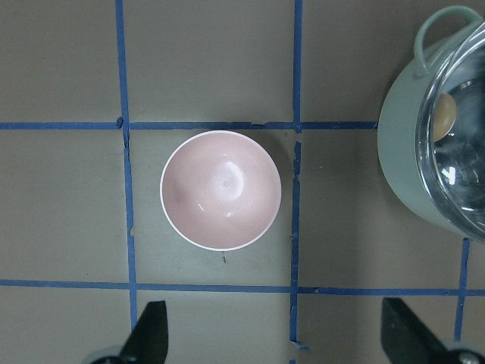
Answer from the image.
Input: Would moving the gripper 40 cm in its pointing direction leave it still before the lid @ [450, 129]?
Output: no
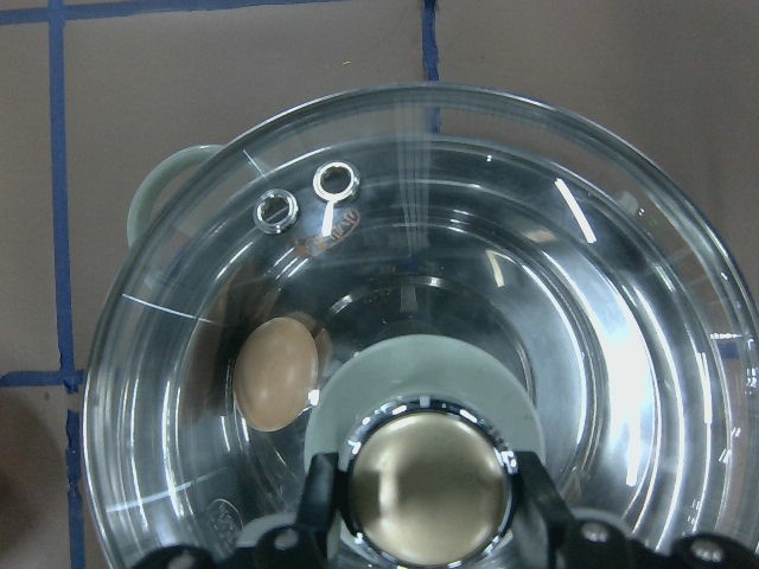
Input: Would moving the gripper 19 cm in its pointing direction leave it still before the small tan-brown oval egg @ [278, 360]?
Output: no
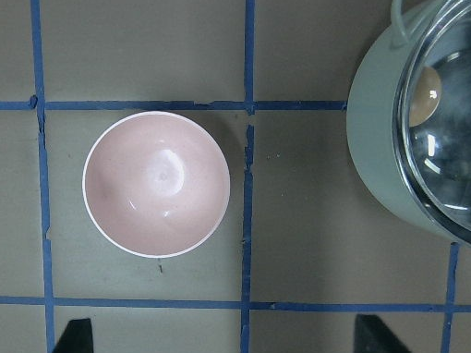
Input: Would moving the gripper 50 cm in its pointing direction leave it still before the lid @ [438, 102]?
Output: no
